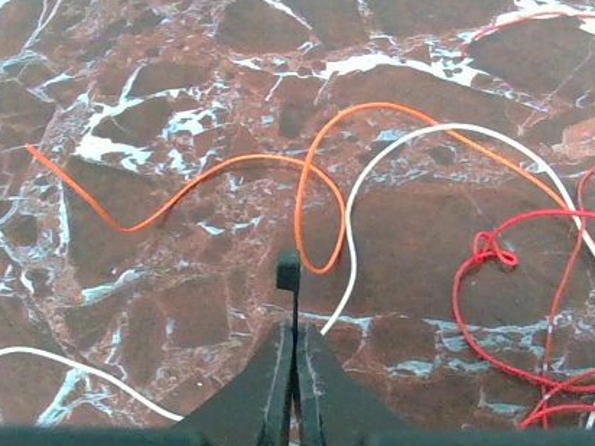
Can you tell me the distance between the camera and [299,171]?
11.29 inches

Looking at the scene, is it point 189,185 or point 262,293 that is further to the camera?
point 189,185

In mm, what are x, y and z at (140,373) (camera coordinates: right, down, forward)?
(-67, 65, 239)

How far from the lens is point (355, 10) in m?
0.35

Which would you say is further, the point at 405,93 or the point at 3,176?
the point at 3,176

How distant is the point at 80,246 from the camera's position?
288 millimetres

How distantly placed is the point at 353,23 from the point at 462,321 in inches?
7.96

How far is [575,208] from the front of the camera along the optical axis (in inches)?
9.56

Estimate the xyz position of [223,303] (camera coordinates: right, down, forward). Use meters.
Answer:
(-0.033, 0.036, 0.251)

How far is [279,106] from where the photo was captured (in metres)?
0.32

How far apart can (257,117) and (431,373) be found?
171 millimetres

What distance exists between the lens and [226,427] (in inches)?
3.11

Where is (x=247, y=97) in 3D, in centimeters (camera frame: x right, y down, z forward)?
(-2.8, -7.1, 32.7)

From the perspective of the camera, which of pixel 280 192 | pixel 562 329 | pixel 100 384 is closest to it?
pixel 562 329

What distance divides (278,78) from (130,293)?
15.0 cm

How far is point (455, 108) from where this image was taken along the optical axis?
29.0cm

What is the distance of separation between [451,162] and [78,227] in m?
0.19

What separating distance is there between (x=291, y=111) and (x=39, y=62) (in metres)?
0.20

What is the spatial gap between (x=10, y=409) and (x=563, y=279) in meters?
0.24

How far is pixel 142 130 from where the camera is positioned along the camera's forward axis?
329mm

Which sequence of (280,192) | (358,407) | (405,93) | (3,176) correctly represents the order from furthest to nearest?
(3,176)
(405,93)
(280,192)
(358,407)

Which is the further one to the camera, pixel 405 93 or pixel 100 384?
pixel 405 93

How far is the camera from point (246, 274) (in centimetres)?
25.7
